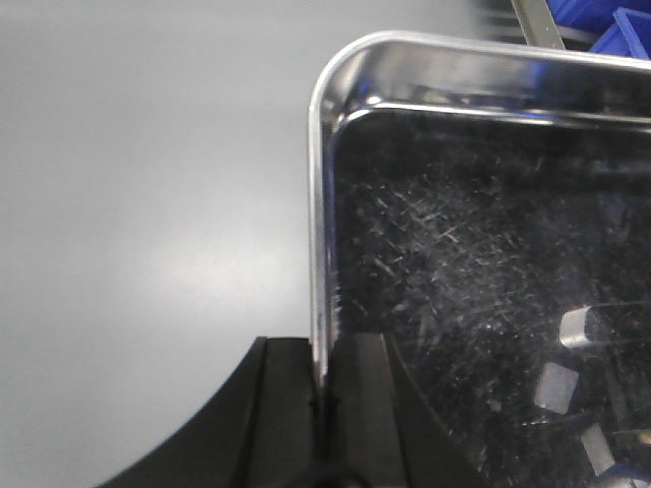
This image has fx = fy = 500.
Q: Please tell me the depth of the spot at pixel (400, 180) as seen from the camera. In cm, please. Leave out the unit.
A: 17.8
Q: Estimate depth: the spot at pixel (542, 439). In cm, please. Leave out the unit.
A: 16.4
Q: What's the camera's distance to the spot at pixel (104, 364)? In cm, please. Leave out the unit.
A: 107.9
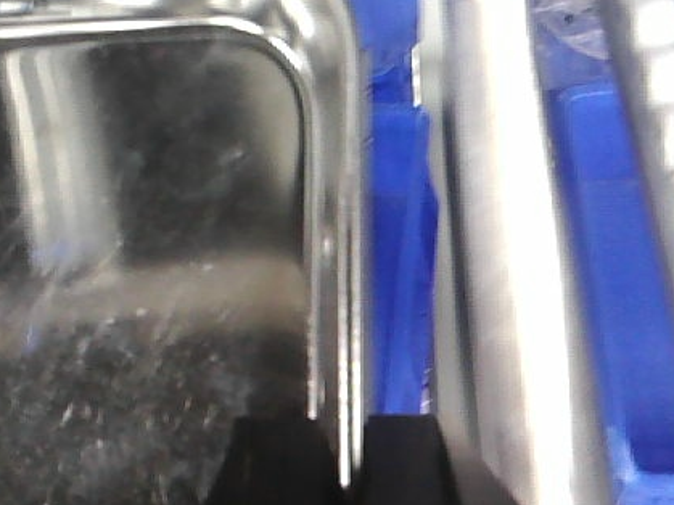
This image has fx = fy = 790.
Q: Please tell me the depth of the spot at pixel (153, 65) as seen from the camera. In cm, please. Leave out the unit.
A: 20.3
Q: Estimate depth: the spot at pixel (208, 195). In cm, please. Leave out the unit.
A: 19.2
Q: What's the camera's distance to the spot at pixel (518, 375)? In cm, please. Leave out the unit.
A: 21.4
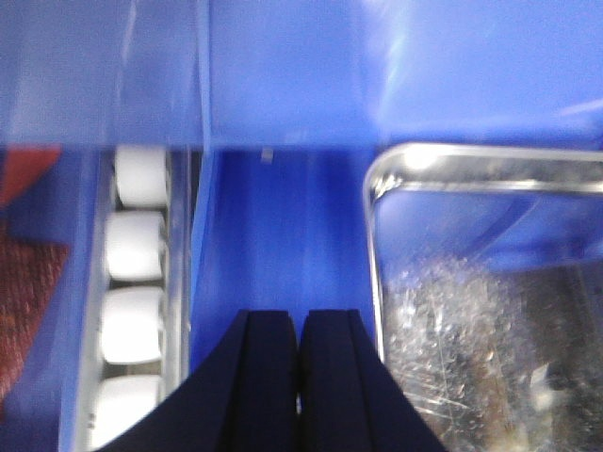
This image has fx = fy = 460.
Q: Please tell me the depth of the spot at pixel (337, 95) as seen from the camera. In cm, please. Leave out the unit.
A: 24.4
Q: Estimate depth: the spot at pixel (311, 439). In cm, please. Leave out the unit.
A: 7.6
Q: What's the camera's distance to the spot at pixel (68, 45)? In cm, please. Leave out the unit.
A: 20.6
